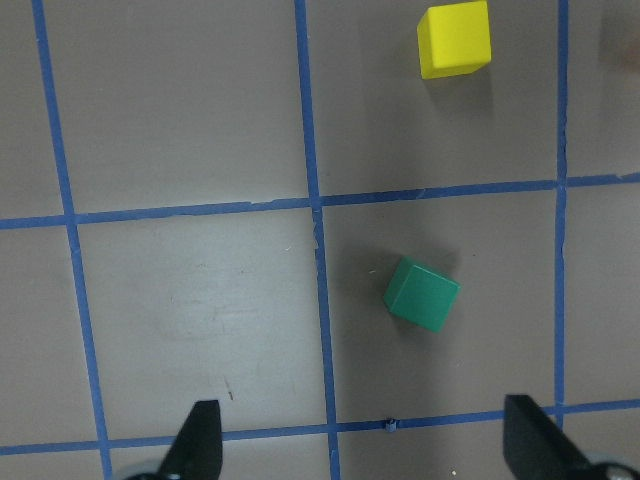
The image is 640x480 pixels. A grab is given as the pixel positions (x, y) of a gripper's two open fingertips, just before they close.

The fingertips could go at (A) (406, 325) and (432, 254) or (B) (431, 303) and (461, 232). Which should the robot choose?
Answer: A

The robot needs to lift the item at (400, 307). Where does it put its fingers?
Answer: [[401, 321], [436, 258]]

